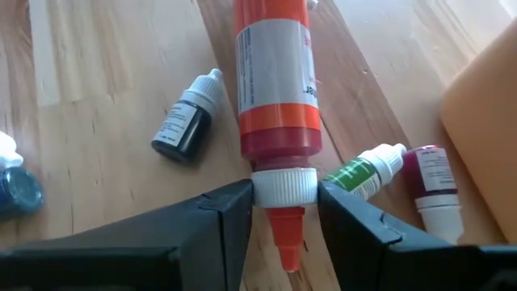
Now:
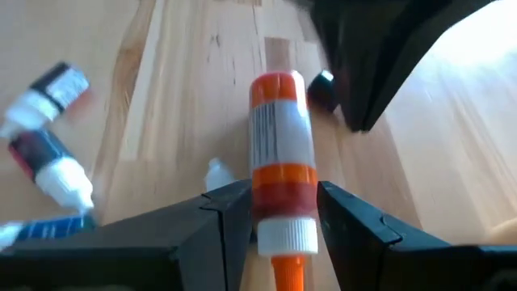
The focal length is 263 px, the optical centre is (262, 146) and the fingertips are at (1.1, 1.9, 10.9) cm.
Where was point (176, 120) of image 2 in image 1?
[95, 48]
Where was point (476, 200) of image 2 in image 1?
[432, 60]
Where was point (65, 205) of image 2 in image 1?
out of view
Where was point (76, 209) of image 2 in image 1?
[1, 168]
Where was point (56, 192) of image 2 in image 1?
out of view
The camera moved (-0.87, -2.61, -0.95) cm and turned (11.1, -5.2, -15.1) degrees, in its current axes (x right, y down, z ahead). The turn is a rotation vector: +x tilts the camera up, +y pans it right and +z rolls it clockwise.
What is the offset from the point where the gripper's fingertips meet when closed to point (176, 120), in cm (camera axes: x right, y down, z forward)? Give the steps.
In image 1: (95, 48)
Lens distortion: small
Without the rotation = (95, 48) rotated by (-11.1, 5.2, 15.1) degrees = (157, 73)
Shift in y = 73 - 120 = -47 px
Pixels from centre = 73 - 146 = -73 px
Depth = (focal length · move down - pixels from centre · move ahead) / shift = (263 · (-2.61) - (-73) · (-0.95)) / (-47) = (-686.43 - 69.35) / (-47) = -755.78 / (-47) = 16.1 cm
Right of the camera = (x - centre x) · depth / focal length = (176 - 262) · 16.1 / 263 = -5.3 cm
Down from the camera = (y - centre y) · depth / focal length = (120 - 146) · 16.1 / 263 = -1.6 cm
Offset = (right, down, depth) - fingertips = (-5.3, -1.6, 16.1) - (1.1, 1.9, 10.9) = (-6.4, -3.5, 5.2) cm
Is that point where the fingertips would close? no
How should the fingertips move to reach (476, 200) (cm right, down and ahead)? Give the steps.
In image 1: (432, 60)
Lens distortion: small
Without the rotation = (432, 60) rotated by (-11.1, 5.2, 15.1) degrees = (473, 161)
Shift in y = 161 - 200 = -39 px
Pixels from centre = 161 - 146 = 15 px
Depth = (focal length · move down - pixels from centre · move ahead) / shift = (263 · (-2.61) - 15 · (-0.95)) / (-39) = (-686.43 - (-14.25)) / (-39) = -672.18 / (-39) = 17.2 cm
Right of the camera = (x - centre x) · depth / focal length = (476 - 262) · 17.2 / 263 = 14.0 cm
Down from the camera = (y - centre y) · depth / focal length = (200 - 146) · 17.2 / 263 = 3.5 cm
Offset = (right, down, depth) - fingertips = (14.0, 3.5, 17.2) - (1.1, 1.9, 10.9) = (12.9, 1.6, 6.3) cm
Is that point where the fingertips would close? no
